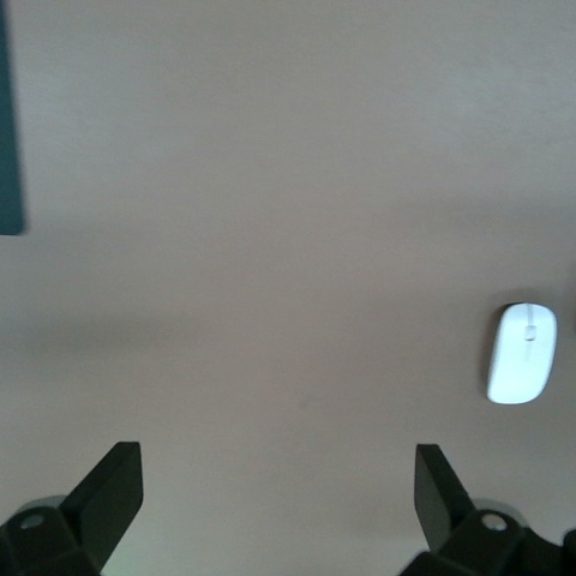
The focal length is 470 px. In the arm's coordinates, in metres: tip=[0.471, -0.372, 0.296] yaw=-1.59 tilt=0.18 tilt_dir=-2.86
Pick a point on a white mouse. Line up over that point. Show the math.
White mouse: pixel (526, 339)
Where the gripper would land: (280, 278)
Gap right in the picture ≈ 0.243 m
Gap up in the picture ≈ -0.064 m
Picture right, in the arm's axes = (cos(yaw), sin(yaw)) = (cos(-1.59), sin(-1.59)) = (-0.019, -1.000)
Picture up, in the arm's axes = (-sin(yaw), cos(yaw)) = (1.000, -0.019)
Move = gap right × picture right + gap up × picture up = 0.243 × (-0.019, -1.000) + (-0.064) × (1.000, -0.019) = (-0.069, -0.242) m
Goal = tip + move = (0.471, -0.372) + (-0.069, -0.242) = (0.402, -0.614) m
Distance to move = √((-0.069)² + (-0.242)²) = 0.252 m
Lined up before the move (within 0.02 m)? 0.252 ≥ 0.02, so no
